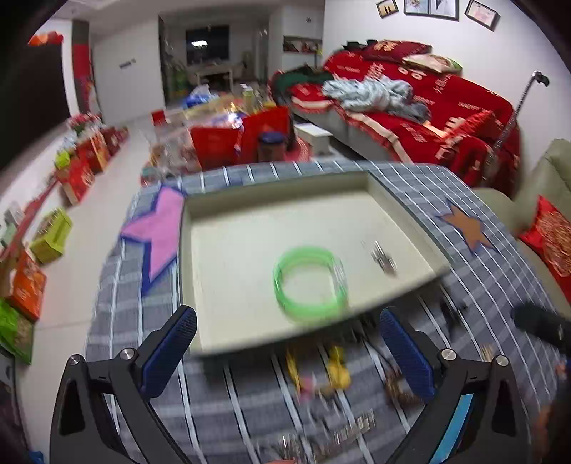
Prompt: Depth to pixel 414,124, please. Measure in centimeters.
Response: 109.0

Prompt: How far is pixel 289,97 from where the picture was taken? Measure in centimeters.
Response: 205.8

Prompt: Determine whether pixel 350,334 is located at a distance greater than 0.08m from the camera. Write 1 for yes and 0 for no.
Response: 1

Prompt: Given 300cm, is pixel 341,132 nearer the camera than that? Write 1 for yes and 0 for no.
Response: 1

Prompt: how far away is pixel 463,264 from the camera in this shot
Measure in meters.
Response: 0.250

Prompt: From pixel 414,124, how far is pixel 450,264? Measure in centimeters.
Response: 134.0

